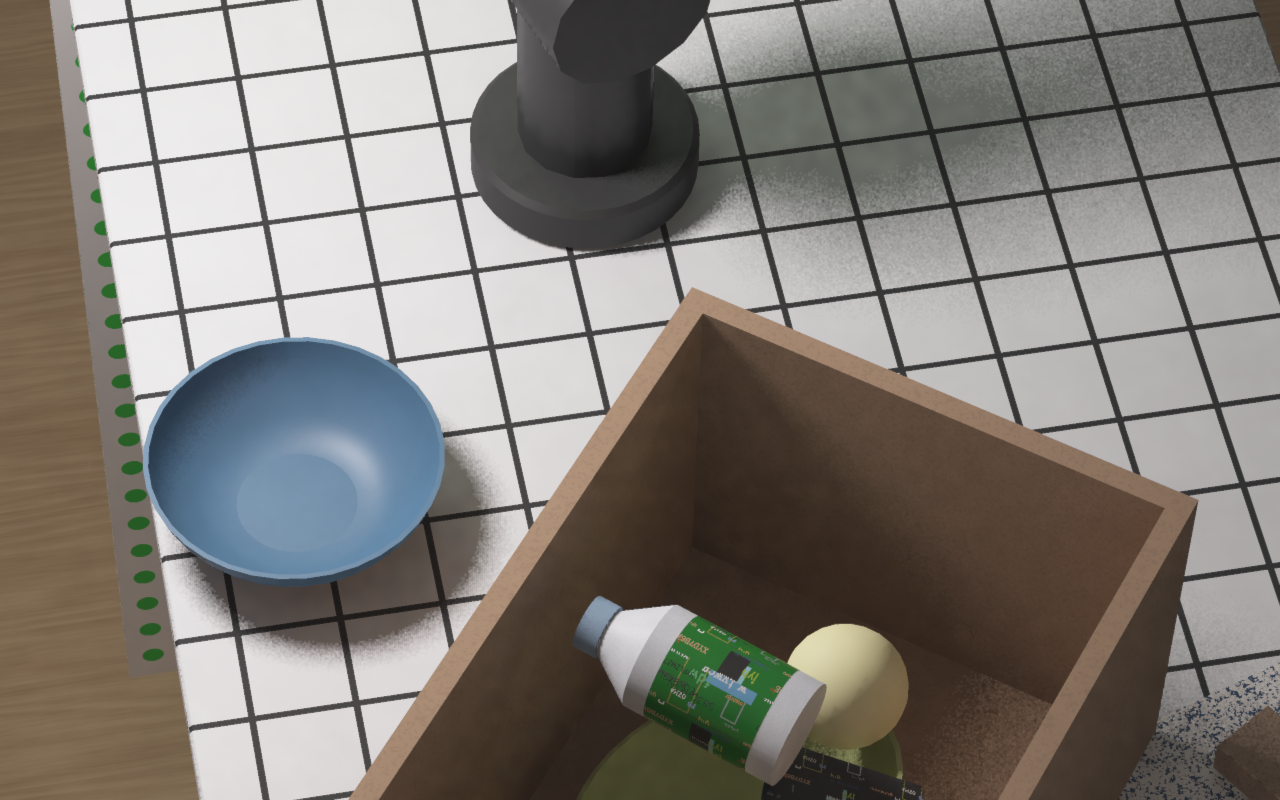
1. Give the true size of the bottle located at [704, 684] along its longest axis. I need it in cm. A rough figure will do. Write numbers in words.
thirteen centimetres
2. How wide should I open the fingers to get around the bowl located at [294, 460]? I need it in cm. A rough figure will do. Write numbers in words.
seventeen centimetres
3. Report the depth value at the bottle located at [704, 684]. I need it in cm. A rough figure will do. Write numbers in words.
two hundred forty-nine centimetres
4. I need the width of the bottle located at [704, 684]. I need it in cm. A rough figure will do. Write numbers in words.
six centimetres
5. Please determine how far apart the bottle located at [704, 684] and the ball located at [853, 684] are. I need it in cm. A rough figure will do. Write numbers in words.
nine centimetres
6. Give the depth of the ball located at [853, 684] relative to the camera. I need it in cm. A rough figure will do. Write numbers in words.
two hundred fifty-four centimetres
